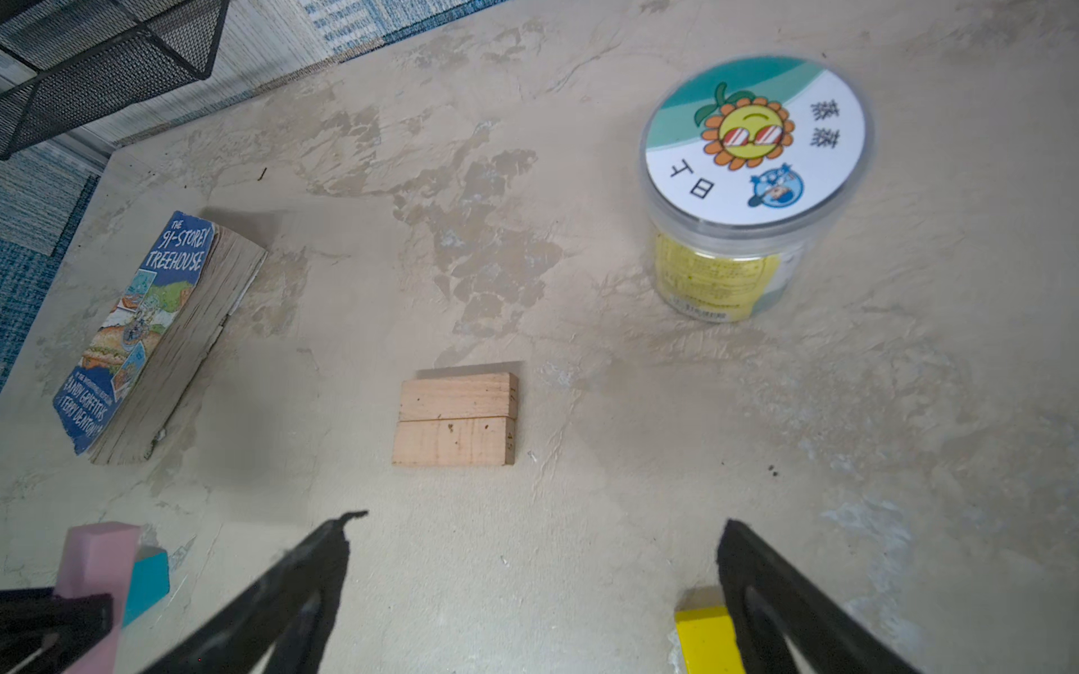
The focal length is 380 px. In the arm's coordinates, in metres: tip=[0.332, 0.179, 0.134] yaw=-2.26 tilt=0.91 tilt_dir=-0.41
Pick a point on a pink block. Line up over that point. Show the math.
Pink block: at (99, 546)
Where the gripper would land: (603, 523)
Gap right in the image ≈ -0.202 m
Gap up in the image ≈ -0.006 m
Image right, in the arm's axes = (cos(yaw), sin(yaw)) = (cos(-2.26), sin(-2.26)) = (-0.636, -0.772)
Image up, in the arm's axes = (-sin(yaw), cos(yaw)) = (0.772, -0.636)
Move = gap right × image right + gap up × image up = -0.202 × (-0.636, -0.772) + (-0.006) × (0.772, -0.636) = (0.124, 0.160) m
New position = tip + move = (0.332, 0.179) + (0.124, 0.160) = (0.456, 0.339) m
Distance to move = √(0.124² + 0.160²) = 0.202 m
Lined up before the move (within 0.02 m)? 0.202 ≥ 0.02, so no
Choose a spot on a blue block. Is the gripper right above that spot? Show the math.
Blue block: at (148, 591)
Where the gripper would land: (603, 523)
Gap right in the image ≈ -0.323 m
Gap up in the image ≈ -0.044 m
Image right, in the arm's axes = (cos(yaw), sin(yaw)) = (cos(-2.26), sin(-2.26)) = (-0.636, -0.772)
Image up, in the arm's axes = (-sin(yaw), cos(yaw)) = (0.772, -0.636)
Move = gap right × image right + gap up × image up = -0.323 × (-0.636, -0.772) + (-0.044) × (0.772, -0.636) = (0.171, 0.277) m
New position = tip + move = (0.332, 0.179) + (0.171, 0.277) = (0.503, 0.456) m
Distance to move = √(0.171² + 0.277²) = 0.326 m
Lined up (within 0.02 m)? 0.326 ≥ 0.02, so no
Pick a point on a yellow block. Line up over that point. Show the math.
Yellow block: at (706, 628)
Where the gripper would land: (603, 523)
Gap right in the image ≈ 0.042 m
Gap up in the image ≈ -0.037 m
Image right, in the arm's axes = (cos(yaw), sin(yaw)) = (cos(-2.26), sin(-2.26)) = (-0.636, -0.772)
Image up, in the arm's axes = (-sin(yaw), cos(yaw)) = (0.772, -0.636)
Move = gap right × image right + gap up × image up = 0.042 × (-0.636, -0.772) + (-0.037) × (0.772, -0.636) = (-0.055, -0.009) m
New position = tip + move = (0.332, 0.179) + (-0.055, -0.009) = (0.277, 0.170) m
Distance to move = √((-0.055)² + (-0.009)²) = 0.056 m
Lined up before the move (within 0.02 m)? 0.056 ≥ 0.02, so no
